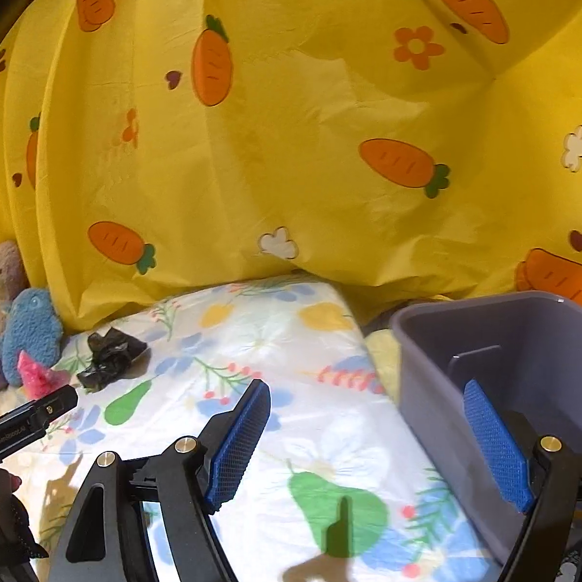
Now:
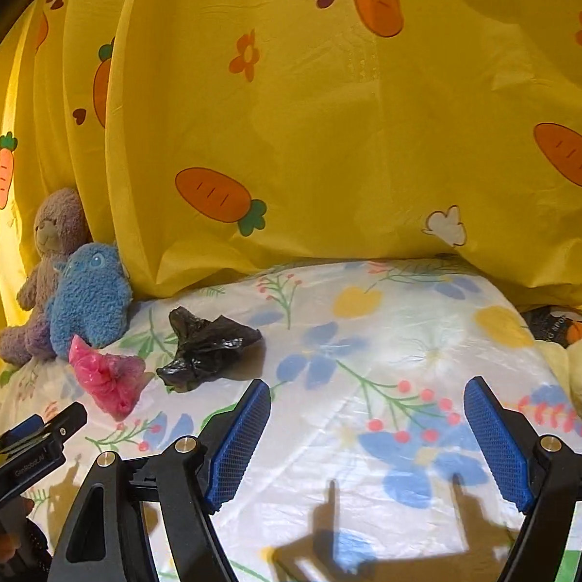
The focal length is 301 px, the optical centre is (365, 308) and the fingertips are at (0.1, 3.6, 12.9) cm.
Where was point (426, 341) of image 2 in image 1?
[256, 335]
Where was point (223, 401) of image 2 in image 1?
[120, 393]
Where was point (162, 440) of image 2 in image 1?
[79, 425]
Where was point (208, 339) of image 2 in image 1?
[107, 346]
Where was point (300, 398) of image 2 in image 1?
[166, 384]
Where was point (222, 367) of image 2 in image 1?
[120, 370]
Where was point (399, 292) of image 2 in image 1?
[245, 303]
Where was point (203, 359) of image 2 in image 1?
[107, 364]
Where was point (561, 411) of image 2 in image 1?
[359, 375]
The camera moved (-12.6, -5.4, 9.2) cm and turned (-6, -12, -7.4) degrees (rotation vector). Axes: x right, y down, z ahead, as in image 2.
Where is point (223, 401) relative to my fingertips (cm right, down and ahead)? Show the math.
In image 1: (120, 393)
Lens distortion: too large to triangulate
Depth by eye: about 26.9 cm
Right of the camera: about -14.4 cm
Down from the camera: about 9.4 cm
Offset = (right, down, depth) - fingertips = (-14.4, 9.4, 26.9) - (0.1, 3.6, 12.9) = (-14.5, 5.8, 14.0) cm
Between the fingers? no
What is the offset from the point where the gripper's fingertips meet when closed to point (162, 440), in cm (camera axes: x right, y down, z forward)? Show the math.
In image 1: (79, 425)
Lens distortion: noticeable, but triangulation still works here
With the camera's turn undone = (79, 425) rotated by (6, 12, 7.4) degrees = (177, 348)
Shift in y = 348 - 440 = -92 px
Pixels from centre = 348 - 308 = 40 px
Depth = (focal length * move down - pixels from centre * move ahead) / shift = (301 * (-5.4) - 40 * 9.2) / (-92) = (-1625.4 - 368) / (-92) = -1993.4 / (-92) = 21.7 cm
Right of the camera: about -19.3 cm
Down from the camera: about 12.6 cm
Offset = (right, down, depth) - fingertips = (-19.3, 12.6, 21.7) - (0.1, 3.6, 12.9) = (-19.4, 9.0, 8.8) cm
Between the fingers? no
